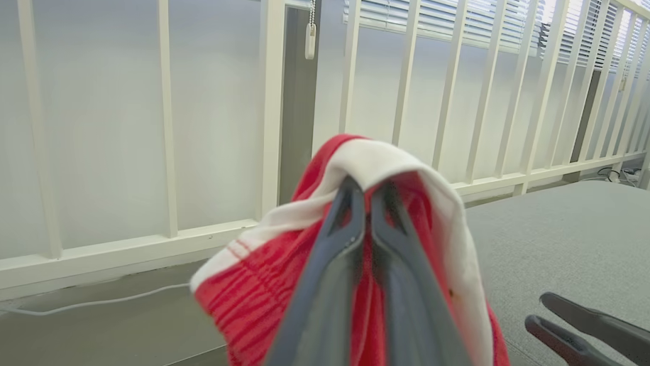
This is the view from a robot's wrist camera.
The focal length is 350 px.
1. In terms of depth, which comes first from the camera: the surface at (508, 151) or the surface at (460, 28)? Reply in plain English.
Going with the surface at (460, 28).
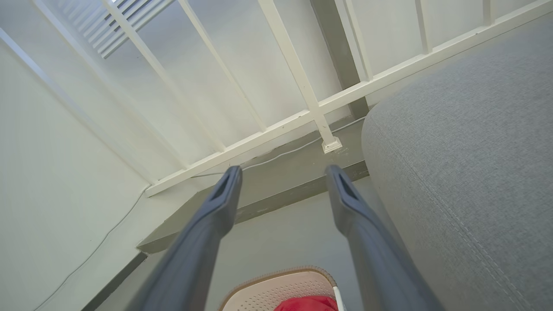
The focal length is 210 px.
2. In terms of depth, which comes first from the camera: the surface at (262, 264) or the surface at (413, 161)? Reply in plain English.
Going with the surface at (413, 161).
